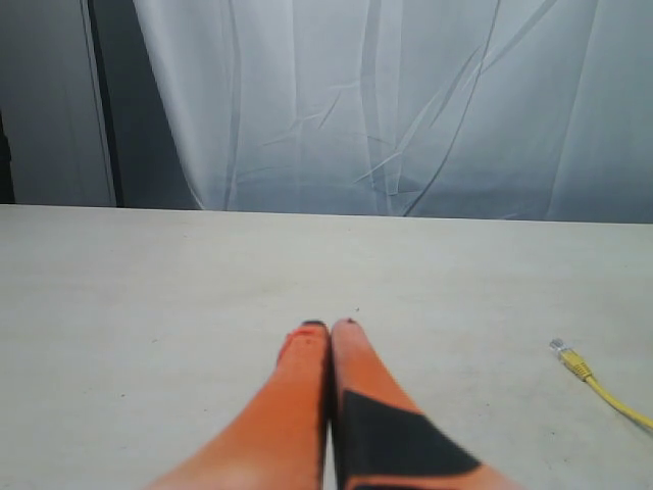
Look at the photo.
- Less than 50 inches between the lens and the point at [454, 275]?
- Yes
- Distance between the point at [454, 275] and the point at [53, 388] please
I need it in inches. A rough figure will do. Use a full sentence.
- The Euclidean distance from the point at [454, 275] to the point at [53, 388] measures 16 inches.
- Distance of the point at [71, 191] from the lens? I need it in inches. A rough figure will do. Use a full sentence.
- From where the picture was taken, the point at [71, 191] is about 42 inches away.
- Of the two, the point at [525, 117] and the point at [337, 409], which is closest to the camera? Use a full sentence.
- Between the point at [525, 117] and the point at [337, 409], the one more in the foreground is the point at [337, 409].
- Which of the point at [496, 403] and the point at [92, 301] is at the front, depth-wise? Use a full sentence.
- Of the point at [496, 403] and the point at [92, 301], the shallower in depth is the point at [496, 403].
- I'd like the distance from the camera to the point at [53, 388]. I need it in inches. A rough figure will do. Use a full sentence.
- The photo places the point at [53, 388] at a depth of 15 inches.
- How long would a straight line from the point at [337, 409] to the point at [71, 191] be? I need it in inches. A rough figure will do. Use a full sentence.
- The actual distance between the point at [337, 409] and the point at [71, 191] is close to 44 inches.
